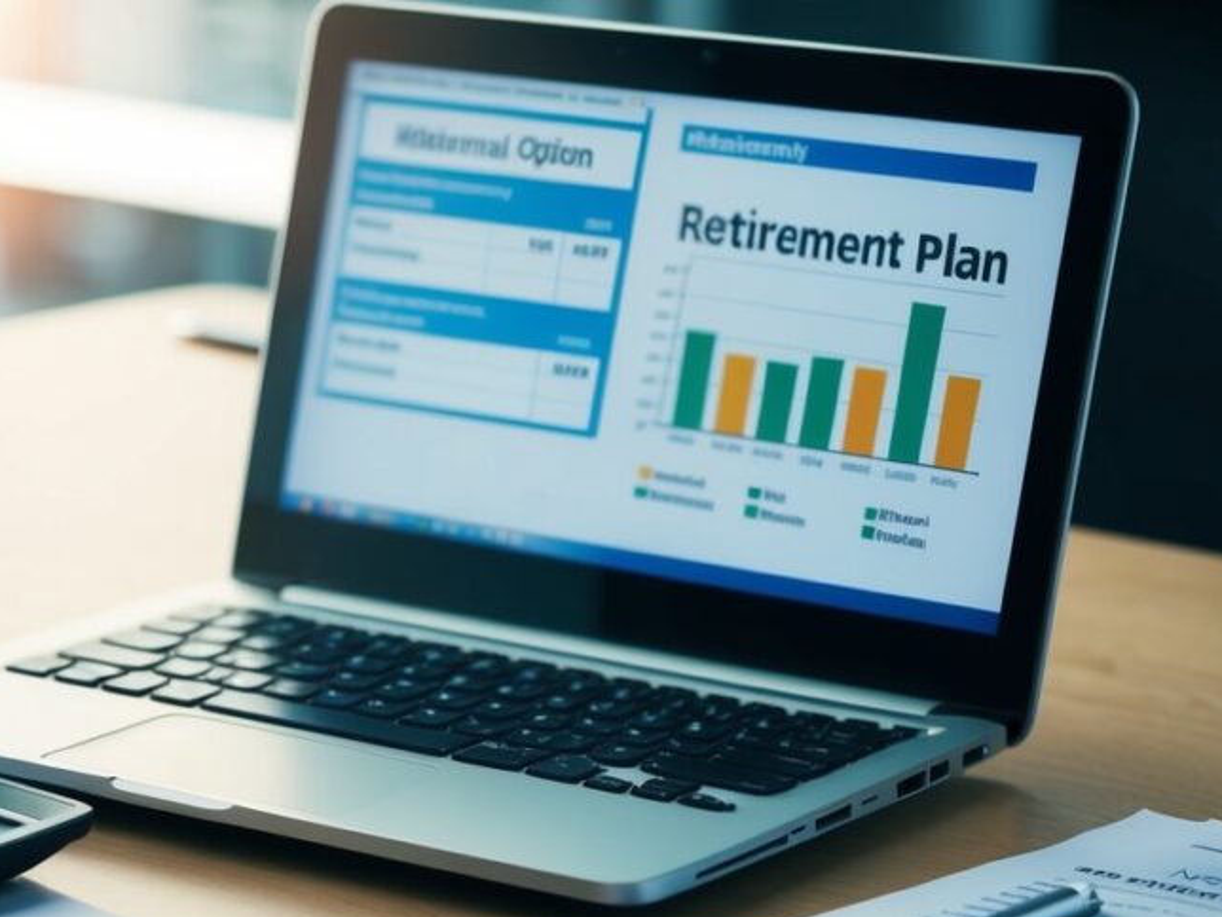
The laptop keyboard length? A rough figure will do. Tell me briefly.
=> Approximately 25 centimetres.
